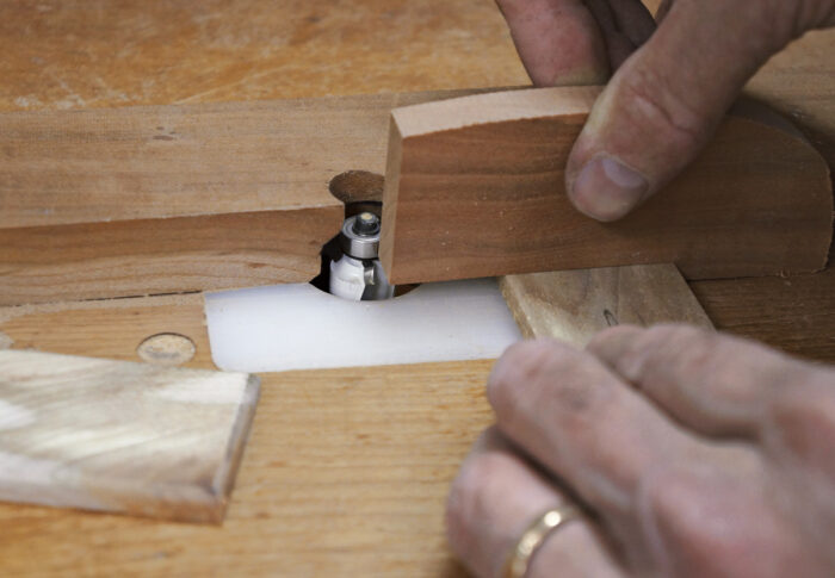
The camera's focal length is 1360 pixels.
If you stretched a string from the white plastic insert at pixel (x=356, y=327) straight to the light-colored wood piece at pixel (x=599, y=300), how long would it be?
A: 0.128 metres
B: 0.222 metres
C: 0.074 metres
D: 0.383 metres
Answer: C
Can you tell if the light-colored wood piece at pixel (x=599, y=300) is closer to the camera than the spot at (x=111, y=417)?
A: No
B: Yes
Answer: A
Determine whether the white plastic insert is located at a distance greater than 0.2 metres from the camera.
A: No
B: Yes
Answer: B
